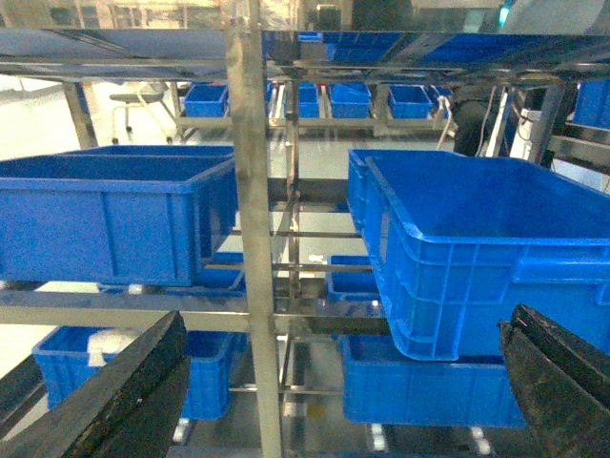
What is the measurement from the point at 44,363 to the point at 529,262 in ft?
3.15

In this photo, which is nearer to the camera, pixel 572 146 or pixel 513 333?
pixel 513 333

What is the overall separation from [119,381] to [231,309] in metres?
0.53

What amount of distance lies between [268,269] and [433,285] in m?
0.22

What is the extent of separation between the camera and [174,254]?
1.987ft

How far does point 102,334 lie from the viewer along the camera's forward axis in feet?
2.80

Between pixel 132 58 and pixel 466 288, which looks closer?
pixel 466 288

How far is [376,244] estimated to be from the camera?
0.69 metres

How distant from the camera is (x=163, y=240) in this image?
1.957 ft

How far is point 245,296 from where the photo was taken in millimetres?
614

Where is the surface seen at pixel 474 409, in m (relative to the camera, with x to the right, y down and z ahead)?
(0.363, 0.386, 0.858)

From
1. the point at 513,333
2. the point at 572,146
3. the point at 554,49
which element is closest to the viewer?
the point at 513,333

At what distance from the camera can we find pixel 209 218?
26.83 inches

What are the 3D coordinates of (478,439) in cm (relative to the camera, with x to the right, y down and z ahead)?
(40.5, 49.1, 93.1)

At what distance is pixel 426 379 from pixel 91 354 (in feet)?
2.37

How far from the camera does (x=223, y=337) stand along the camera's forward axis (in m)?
1.08

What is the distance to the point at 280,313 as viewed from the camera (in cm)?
58.1
